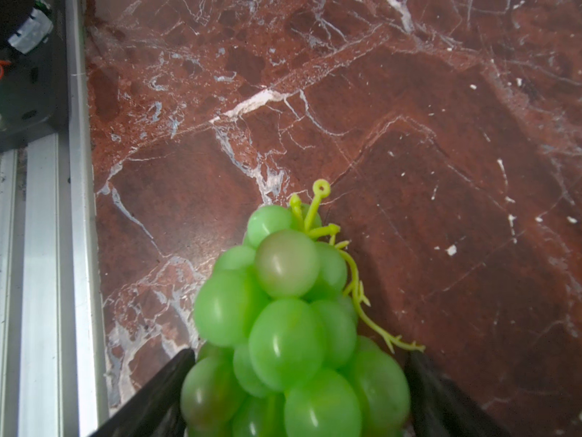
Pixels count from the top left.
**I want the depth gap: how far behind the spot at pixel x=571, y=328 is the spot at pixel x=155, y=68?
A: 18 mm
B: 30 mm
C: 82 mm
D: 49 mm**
C

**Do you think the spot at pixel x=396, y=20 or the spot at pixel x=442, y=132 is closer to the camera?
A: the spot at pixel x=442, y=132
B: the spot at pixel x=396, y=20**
A

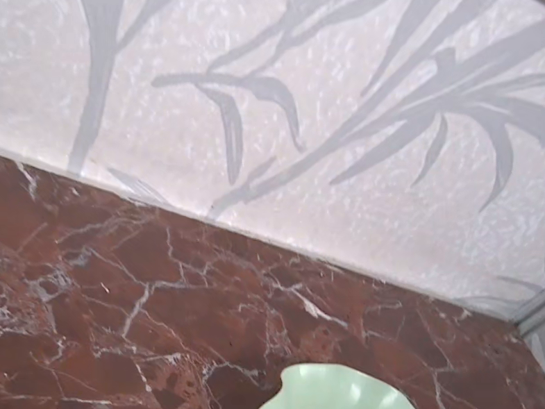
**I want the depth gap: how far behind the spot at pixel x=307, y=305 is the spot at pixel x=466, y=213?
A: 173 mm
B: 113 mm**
A

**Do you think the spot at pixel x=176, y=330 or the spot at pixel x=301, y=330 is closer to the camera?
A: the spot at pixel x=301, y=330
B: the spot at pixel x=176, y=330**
B

